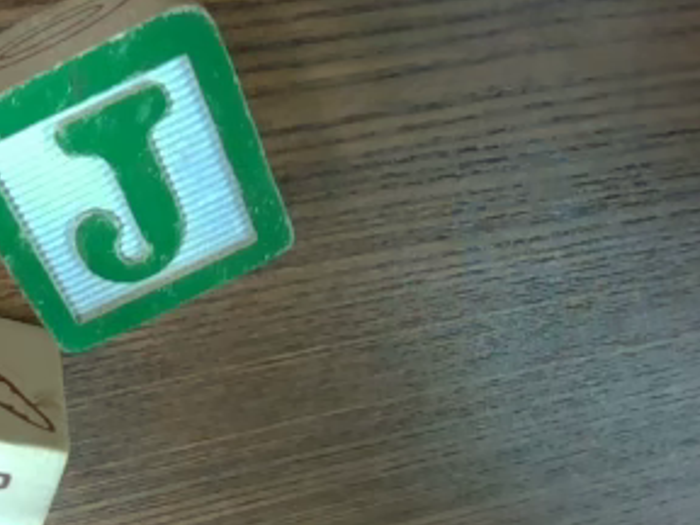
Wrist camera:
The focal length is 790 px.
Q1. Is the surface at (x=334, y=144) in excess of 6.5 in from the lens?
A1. nope

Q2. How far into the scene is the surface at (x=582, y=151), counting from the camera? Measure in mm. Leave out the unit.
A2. 140

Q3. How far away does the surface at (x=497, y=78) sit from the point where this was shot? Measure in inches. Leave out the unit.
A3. 5.0

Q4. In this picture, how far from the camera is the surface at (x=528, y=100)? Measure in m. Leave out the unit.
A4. 0.131

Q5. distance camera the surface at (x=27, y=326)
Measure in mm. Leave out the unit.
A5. 115

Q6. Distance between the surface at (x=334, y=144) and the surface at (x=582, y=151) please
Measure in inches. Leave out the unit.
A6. 1.7

